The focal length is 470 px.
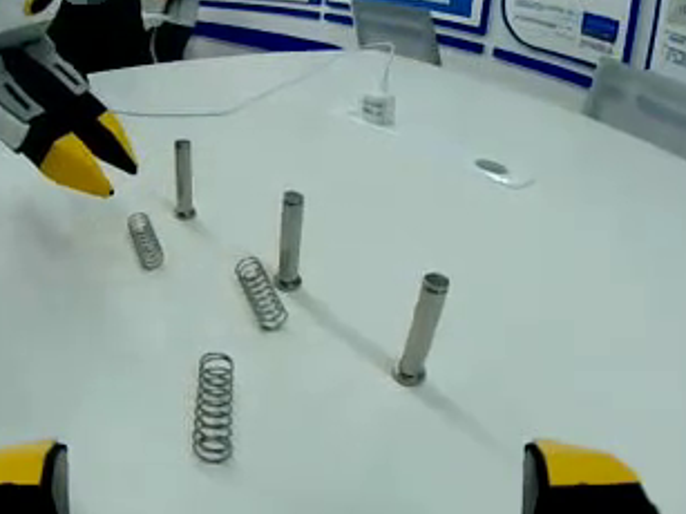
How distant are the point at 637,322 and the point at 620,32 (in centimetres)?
195.2

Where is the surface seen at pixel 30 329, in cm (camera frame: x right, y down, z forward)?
(-16.4, 4.1, 20.8)

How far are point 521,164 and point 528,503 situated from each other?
0.502m

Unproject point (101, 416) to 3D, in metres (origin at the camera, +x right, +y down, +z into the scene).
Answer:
(-0.102, 0.071, 0.176)

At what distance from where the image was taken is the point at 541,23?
6.135 ft

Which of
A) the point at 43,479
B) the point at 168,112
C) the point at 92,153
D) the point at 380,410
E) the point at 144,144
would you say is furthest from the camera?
the point at 168,112

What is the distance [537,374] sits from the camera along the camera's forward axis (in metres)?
0.236

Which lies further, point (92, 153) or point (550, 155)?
point (550, 155)

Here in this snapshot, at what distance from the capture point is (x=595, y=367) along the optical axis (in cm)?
24.4

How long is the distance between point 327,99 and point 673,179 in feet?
1.905

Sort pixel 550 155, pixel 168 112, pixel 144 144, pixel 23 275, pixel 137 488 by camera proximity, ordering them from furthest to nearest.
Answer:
1. pixel 550 155
2. pixel 168 112
3. pixel 144 144
4. pixel 23 275
5. pixel 137 488

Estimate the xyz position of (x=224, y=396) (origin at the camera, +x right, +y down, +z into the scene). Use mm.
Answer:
(-51, 62, 196)

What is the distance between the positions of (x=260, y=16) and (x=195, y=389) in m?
3.627

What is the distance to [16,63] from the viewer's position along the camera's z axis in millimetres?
238

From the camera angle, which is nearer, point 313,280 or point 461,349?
point 461,349

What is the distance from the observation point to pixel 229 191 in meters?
0.377

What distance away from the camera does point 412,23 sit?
1693 mm

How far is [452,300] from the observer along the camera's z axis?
28.5 cm

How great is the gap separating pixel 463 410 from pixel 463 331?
0.194 feet

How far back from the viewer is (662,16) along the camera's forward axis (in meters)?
1.447

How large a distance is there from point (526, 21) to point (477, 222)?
2.030 meters

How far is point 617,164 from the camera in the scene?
0.628 metres
